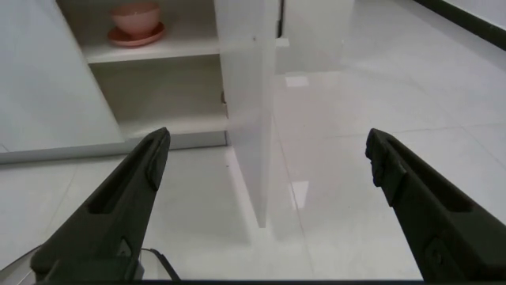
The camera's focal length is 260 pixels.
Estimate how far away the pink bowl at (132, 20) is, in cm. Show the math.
Physical span ≈ 11.9 cm
Edges: (115, 22), (158, 18)
Apparent span = √((158 - 115)² + (22 - 18)²) = 43 px
Distance from the camera = focal length · physical span / apparent span = 260 · 11.9 / 43 = 72.0 cm
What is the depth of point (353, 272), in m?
0.655
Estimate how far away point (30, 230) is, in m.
0.769
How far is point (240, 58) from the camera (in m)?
0.448
